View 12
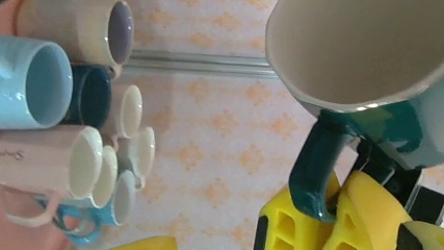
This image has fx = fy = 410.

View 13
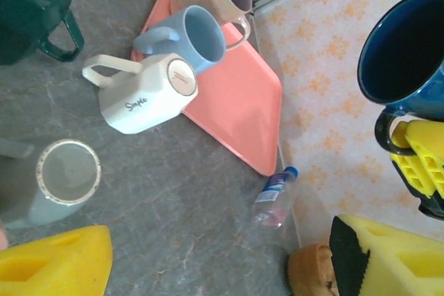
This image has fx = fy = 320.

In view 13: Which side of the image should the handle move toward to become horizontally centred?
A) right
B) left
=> A
